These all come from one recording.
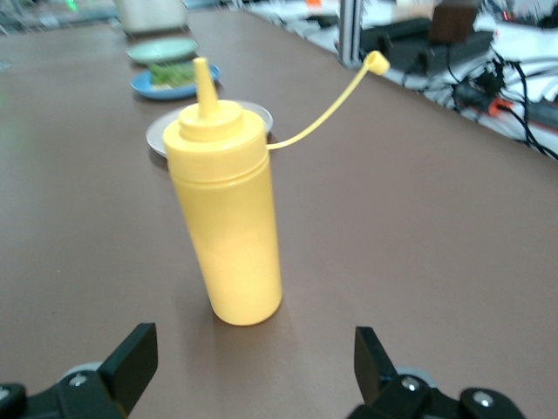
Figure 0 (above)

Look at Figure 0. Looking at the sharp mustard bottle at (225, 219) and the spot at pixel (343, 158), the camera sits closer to the sharp mustard bottle at (225, 219).
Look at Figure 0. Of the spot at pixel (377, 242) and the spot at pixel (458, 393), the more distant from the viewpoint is the spot at pixel (377, 242).
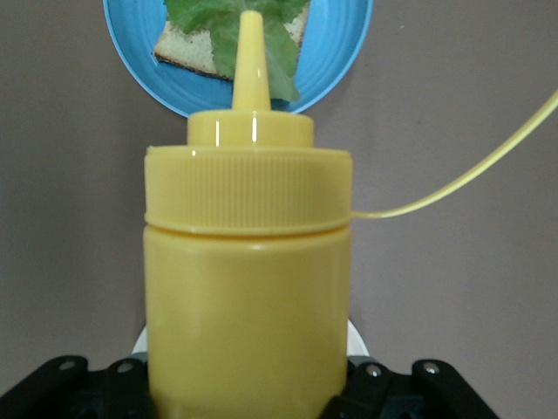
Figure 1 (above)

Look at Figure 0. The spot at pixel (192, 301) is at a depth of 30 cm.
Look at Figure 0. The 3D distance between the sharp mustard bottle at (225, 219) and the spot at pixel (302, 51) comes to 88 cm.
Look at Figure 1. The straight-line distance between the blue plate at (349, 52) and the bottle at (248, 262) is 23 cm.
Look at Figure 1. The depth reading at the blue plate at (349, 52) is 25 cm.
